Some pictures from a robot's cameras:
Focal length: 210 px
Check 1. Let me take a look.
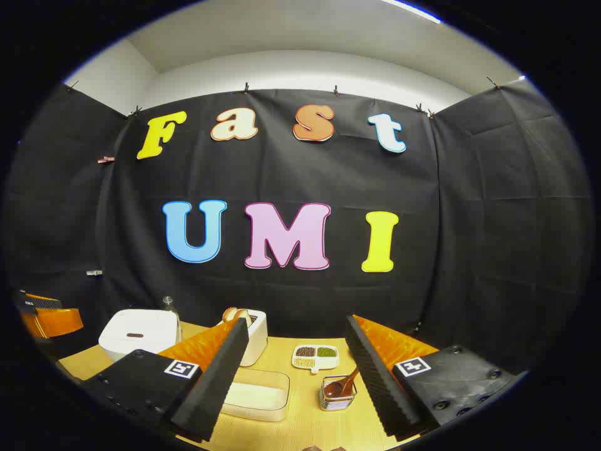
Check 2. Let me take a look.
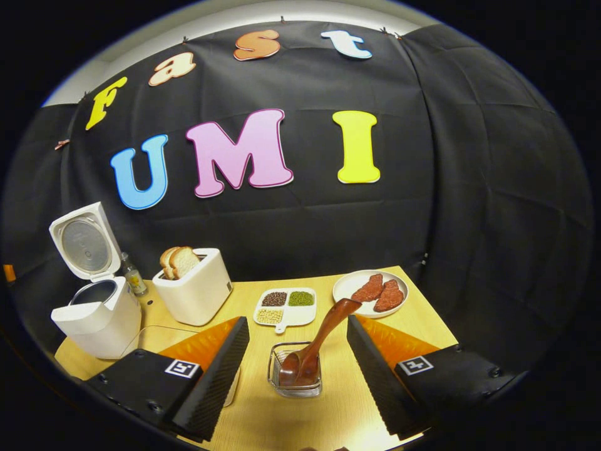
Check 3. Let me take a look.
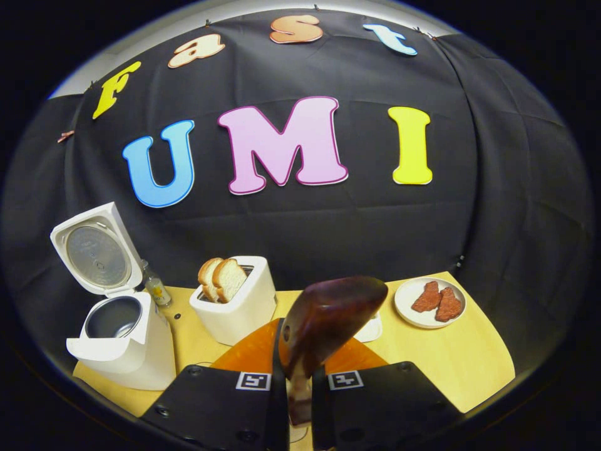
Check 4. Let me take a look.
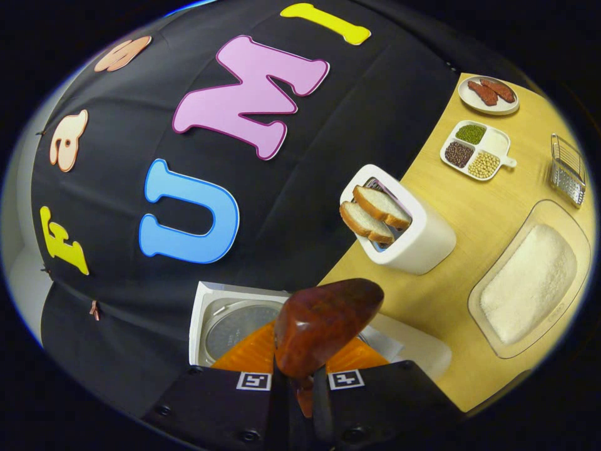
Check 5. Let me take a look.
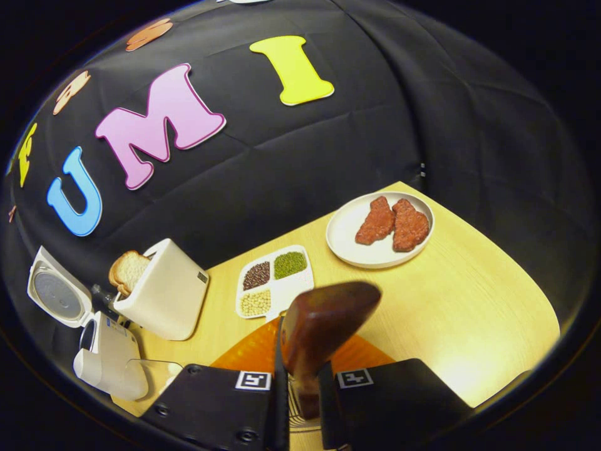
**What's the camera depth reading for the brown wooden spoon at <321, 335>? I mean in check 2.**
24.6 centimeters

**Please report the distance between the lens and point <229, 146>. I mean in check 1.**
81.0 centimeters

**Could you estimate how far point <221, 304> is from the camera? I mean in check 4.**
25.4 centimeters

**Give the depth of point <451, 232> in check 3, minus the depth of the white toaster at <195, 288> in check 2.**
22.8 centimeters

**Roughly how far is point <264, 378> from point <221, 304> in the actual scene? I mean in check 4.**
22.8 centimeters

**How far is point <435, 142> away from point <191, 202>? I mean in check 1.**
136.6 centimeters

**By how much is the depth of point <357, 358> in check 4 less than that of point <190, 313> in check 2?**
32.2 centimeters

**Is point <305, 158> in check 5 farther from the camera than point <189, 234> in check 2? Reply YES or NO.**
NO

